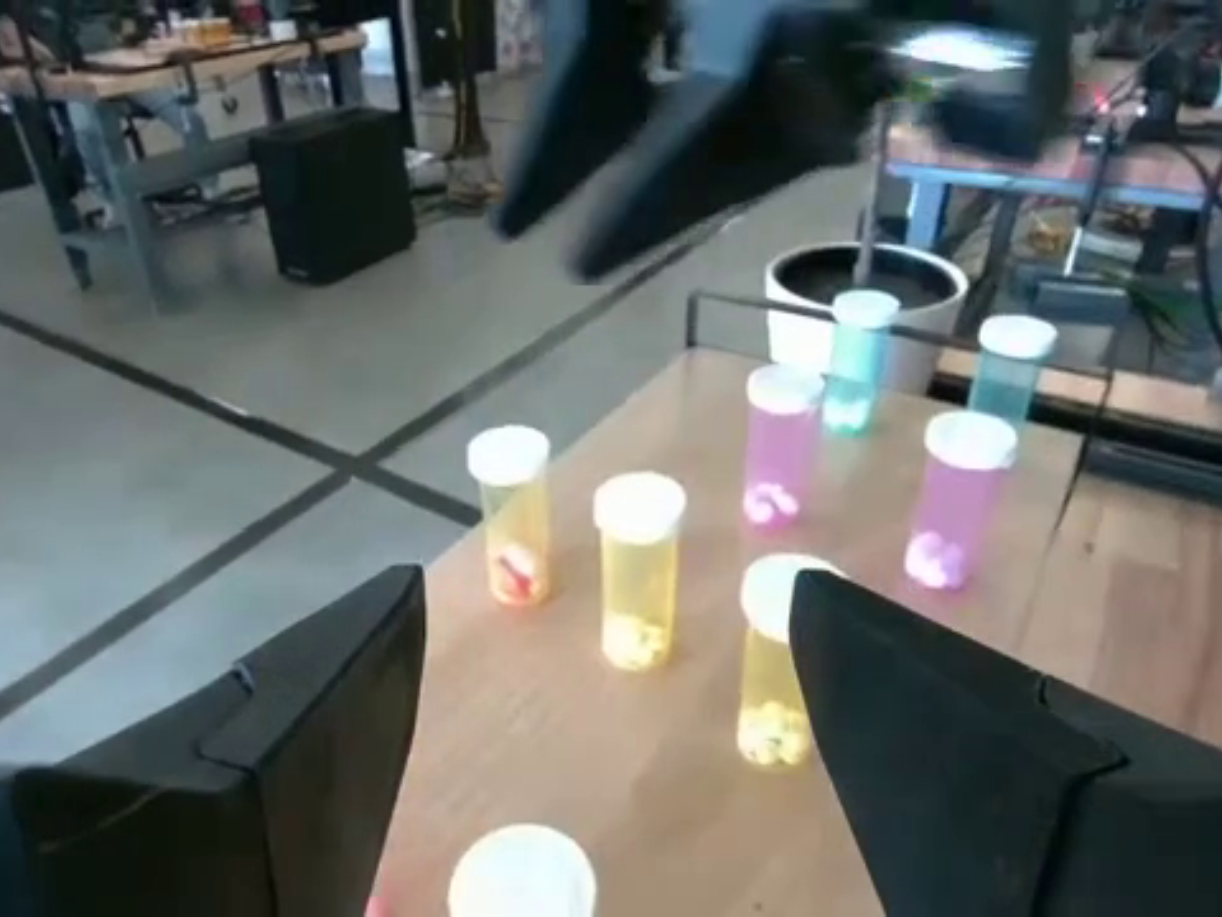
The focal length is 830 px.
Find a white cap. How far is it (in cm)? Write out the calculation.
Location: (523, 872)
Edges: (454, 869), (591, 869)
Size in pixels = 591 - 454 = 137 px
Physical size: about 2.5 cm
Depth = focal length * physical size / size in pixels = 830 * 2.5 / 137 = 15.1 cm
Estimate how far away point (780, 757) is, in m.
0.234
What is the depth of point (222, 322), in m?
3.071
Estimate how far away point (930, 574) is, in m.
0.291
